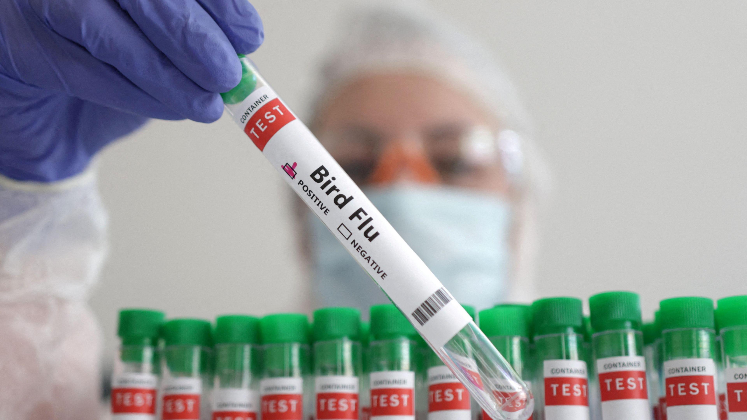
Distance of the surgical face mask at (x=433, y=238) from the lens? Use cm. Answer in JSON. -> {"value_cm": 45.4}
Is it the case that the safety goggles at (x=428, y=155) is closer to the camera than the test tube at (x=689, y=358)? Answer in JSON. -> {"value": false}
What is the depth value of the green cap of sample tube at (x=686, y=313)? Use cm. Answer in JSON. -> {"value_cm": 24.7}
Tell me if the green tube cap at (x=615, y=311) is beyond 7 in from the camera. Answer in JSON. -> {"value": true}
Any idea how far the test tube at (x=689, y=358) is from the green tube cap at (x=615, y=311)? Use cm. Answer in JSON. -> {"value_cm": 2.7}
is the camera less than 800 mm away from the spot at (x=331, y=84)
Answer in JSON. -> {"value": true}
